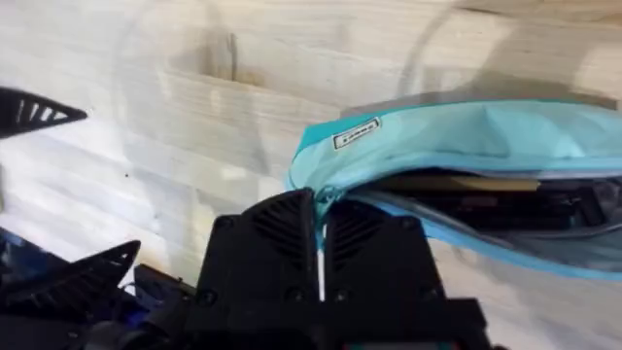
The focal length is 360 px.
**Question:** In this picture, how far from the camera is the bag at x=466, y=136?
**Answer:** ~21.7 cm.

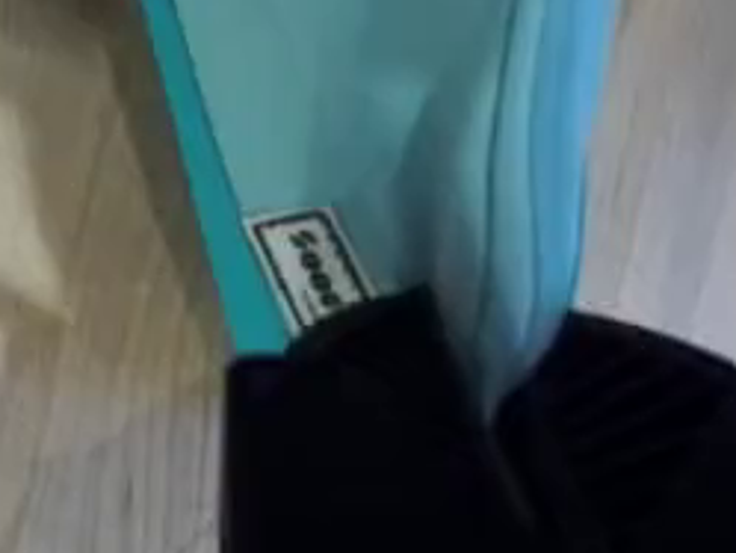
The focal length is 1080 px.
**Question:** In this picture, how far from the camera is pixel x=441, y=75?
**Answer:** ~18.5 cm.

